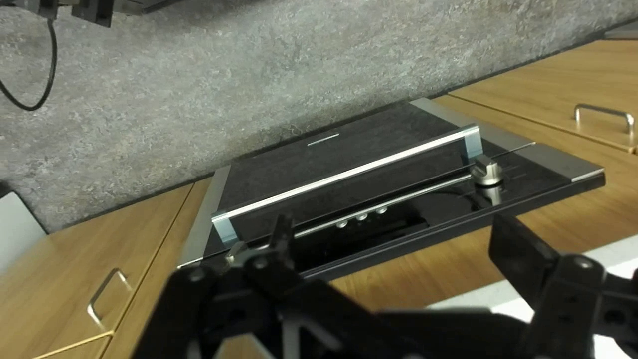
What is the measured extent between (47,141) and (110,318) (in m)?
0.795

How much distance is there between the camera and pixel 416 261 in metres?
0.434

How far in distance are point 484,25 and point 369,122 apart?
1.708ft

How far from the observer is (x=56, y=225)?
1170mm

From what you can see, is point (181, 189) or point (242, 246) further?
point (181, 189)

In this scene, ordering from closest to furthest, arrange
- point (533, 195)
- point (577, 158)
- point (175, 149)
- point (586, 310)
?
1. point (586, 310)
2. point (533, 195)
3. point (577, 158)
4. point (175, 149)

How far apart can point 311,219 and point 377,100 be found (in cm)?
66.9

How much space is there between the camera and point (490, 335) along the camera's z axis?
0.286ft

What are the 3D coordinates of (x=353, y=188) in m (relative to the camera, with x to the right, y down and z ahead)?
(0.052, 0.013, 0.585)

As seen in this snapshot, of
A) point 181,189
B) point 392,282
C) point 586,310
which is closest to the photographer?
point 586,310

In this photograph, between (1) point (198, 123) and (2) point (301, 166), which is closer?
(2) point (301, 166)

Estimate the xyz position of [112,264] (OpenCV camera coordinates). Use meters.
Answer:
(-0.409, 0.164, 0.719)

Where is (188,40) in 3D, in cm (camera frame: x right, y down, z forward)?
(-36.7, -39.0, 101.8)

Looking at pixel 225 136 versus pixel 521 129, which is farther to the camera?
pixel 225 136

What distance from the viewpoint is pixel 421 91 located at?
1.136 m

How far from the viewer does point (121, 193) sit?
3.799 feet

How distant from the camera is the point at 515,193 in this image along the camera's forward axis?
1.510ft

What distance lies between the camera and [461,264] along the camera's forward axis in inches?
15.89

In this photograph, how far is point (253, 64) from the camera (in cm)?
105.7

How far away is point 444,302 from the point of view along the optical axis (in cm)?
33.7

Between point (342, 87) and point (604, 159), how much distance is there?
2.413ft

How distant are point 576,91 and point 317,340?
2.793ft

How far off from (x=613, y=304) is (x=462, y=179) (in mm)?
439
